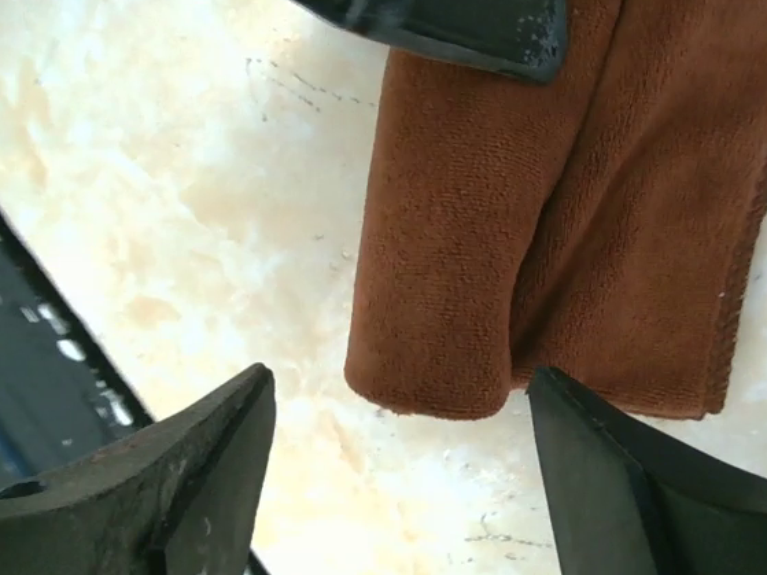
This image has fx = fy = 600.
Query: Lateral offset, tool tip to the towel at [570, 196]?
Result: Looks like 48 mm to the right.
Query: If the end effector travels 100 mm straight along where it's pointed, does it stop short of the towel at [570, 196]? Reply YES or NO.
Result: NO
